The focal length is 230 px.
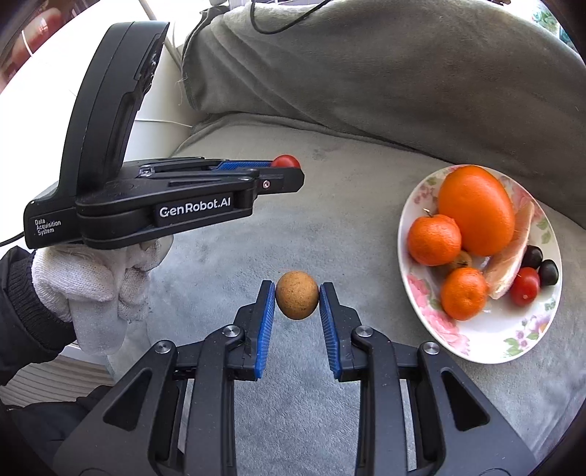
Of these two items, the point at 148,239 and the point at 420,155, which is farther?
the point at 420,155

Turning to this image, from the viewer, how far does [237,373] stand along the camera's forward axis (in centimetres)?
6.5

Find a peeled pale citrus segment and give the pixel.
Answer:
(512, 267)

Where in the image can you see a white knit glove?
(99,281)

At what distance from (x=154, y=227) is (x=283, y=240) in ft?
0.50

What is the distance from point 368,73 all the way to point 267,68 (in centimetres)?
13.4

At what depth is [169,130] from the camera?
1.207 feet

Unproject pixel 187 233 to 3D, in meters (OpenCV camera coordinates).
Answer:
(-0.138, 0.002, 0.268)

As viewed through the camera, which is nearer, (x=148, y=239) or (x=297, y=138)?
(x=148, y=239)

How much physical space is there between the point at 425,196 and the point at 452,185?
36 millimetres

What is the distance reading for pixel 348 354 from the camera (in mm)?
71

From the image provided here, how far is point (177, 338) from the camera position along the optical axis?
0.641 ft

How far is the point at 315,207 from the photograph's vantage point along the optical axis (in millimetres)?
231

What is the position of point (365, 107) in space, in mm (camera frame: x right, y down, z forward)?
(82, -144, 225)

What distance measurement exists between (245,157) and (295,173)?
180 mm

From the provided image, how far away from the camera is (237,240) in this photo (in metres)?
0.24

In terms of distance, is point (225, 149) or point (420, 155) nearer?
point (420, 155)

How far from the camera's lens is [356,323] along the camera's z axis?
8.7 centimetres

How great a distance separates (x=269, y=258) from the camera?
0.712 ft
